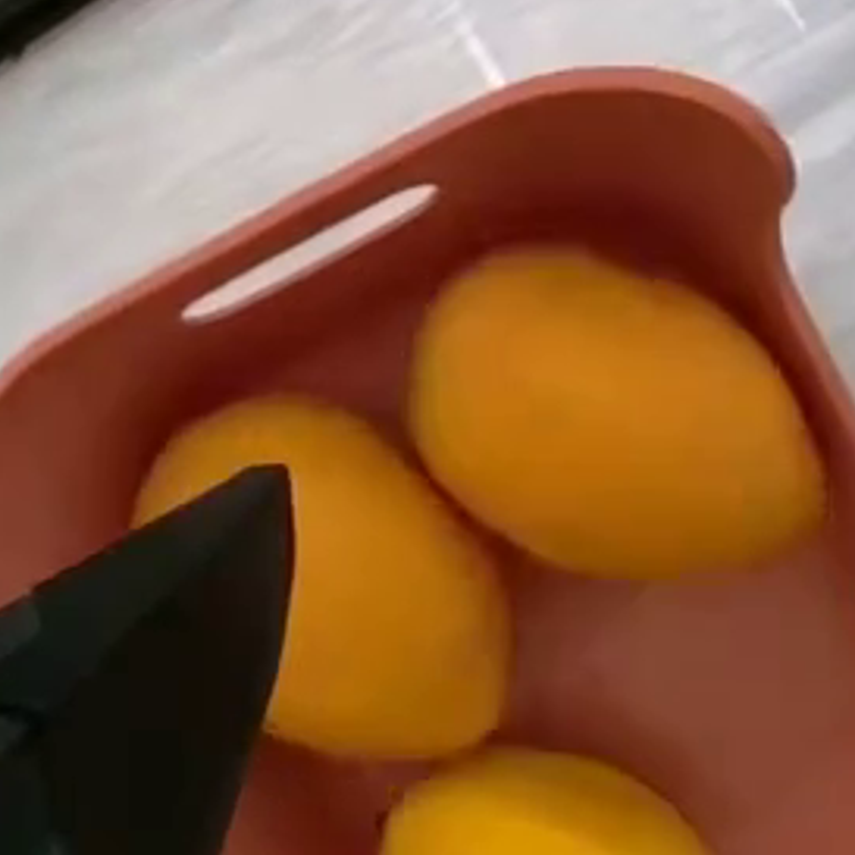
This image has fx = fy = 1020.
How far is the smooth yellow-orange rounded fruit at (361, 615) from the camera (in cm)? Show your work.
Physical size ≈ 7.6 cm
Edge pixels: (233, 406), (446, 753)
Apparent size = √((446 - 233)² + (753 - 406)²) = 407 px
Distance from the camera = focal length · physical size / apparent size = 1020 · 7.6 / 407 = 19.0 cm
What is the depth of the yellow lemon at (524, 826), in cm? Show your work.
Physical size ≈ 5.7 cm
Edge pixels: (386, 826), (687, 826)
Apparent size = 687 - 386 = 301 px
Distance from the camera = focal length · physical size / apparent size = 1020 · 5.7 / 301 = 19.3 cm
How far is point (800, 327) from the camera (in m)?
0.168
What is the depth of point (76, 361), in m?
0.159
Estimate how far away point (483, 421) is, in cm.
17.6
